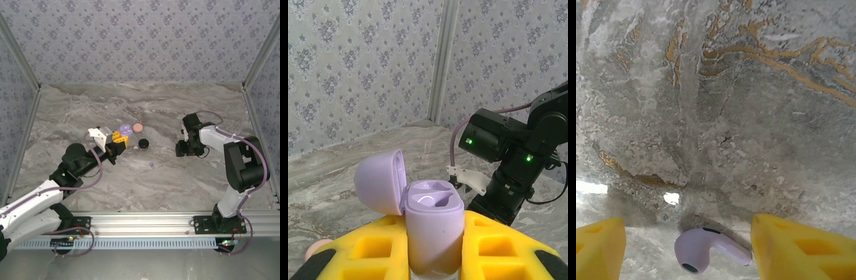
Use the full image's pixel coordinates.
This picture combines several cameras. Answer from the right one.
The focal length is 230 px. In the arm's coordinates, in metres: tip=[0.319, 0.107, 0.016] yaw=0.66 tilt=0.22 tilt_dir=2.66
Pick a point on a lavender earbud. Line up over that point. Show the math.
Lavender earbud: at (704, 251)
Going straight down, the gripper lands at: (688, 222)
Gap right in the picture: about 0.007 m
Gap up in the picture: about -0.009 m
Picture right, in the arm's axes = (cos(yaw), sin(yaw)) = (cos(0.66), sin(0.66)) = (0.790, 0.613)
Picture up, in the arm's axes = (-sin(yaw), cos(yaw)) = (-0.613, 0.790)
Move = gap right * picture right + gap up * picture up = 0.007 * (0.790, 0.613) + (-0.009) * (-0.613, 0.790) = (0.011, -0.003) m
Goal = tip + move = (0.319, 0.107) + (0.011, -0.003) = (0.330, 0.104) m
Length of the move = sqrt(0.011^2 + (-0.003)^2) = 0.011 m
Lined up to begin with (within 0.02 m)? 0.011 < 0.02, so yes
